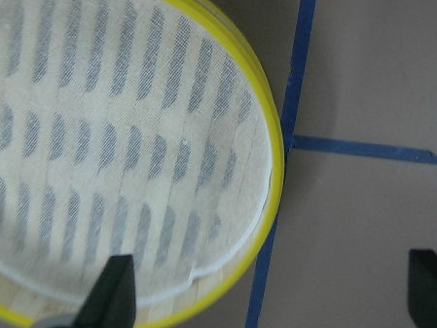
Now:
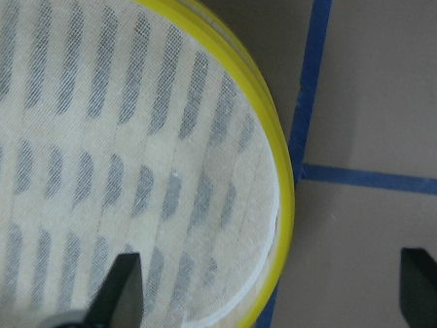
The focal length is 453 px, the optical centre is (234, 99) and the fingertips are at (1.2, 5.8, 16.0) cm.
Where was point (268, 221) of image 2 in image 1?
[263, 180]
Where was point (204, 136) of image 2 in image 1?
[209, 110]
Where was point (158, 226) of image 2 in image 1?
[170, 187]
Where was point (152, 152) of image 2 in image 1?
[165, 123]
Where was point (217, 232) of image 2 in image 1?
[220, 191]
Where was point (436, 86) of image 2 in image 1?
[407, 67]
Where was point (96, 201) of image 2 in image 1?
[118, 166]
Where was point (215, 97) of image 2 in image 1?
[218, 77]
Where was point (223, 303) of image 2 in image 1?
[226, 251]
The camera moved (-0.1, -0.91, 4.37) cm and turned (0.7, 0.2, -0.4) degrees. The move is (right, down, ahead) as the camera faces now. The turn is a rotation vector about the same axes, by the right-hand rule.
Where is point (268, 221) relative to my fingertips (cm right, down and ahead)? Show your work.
Same point in image 1: (263, 180)
Lens distortion: small
With the camera's turn undone = (263, 180) rotated by (-0.7, -0.2, 0.4) degrees = (261, 186)
Disparity in y = 186 - 221 = -35 px
Pixels from centre = 186 - 99 = 87 px
Depth = (focal length × move down - pixels from centre × move ahead) / disparity = (453 × (-0.91) - 87 × 4.37) / (-35) = (-412.23 - 380.19) / (-35) = -792.42 / (-35) = 22.6 cm
Right of the camera = (x - centre x) × depth / focal length = (268 - 234) × 22.6 / 453 = 1.7 cm
Down from the camera = (y - centre y) × depth / focal length = (221 - 99) × 22.6 / 453 = 6.1 cm
From the fingertips = (right, down, depth) - fingertips = (1.7, 6.1, 22.6) - (1.2, 5.8, 16.0) = (0.5, 0.3, 6.6) cm
Between the fingers? no
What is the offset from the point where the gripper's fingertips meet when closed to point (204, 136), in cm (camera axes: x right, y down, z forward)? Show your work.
Same point in image 1: (209, 110)
Lens distortion: small
With the camera's turn undone = (209, 110) rotated by (-0.7, -0.2, 0.4) degrees = (207, 115)
Disparity in y = 115 - 136 = -21 px
Pixels from centre = 115 - 99 = 16 px
Depth = (focal length × move down - pixels from centre × move ahead) / disparity = (453 × (-0.91) - 16 × 4.37) / (-21) = (-412.23 - 69.92) / (-21) = -482.15 / (-21) = 23.0 cm
Right of the camera = (x - centre x) × depth / focal length = (204 - 234) × 23.0 / 453 = -1.5 cm
Down from the camera = (y - centre y) × depth / focal length = (136 - 99) × 23.0 / 453 = 1.9 cm
From the fingertips = (right, down, depth) - fingertips = (-1.5, 1.9, 23.0) - (1.2, 5.8, 16.0) = (-2.7, -3.9, 7.0) cm
Between the fingers? no
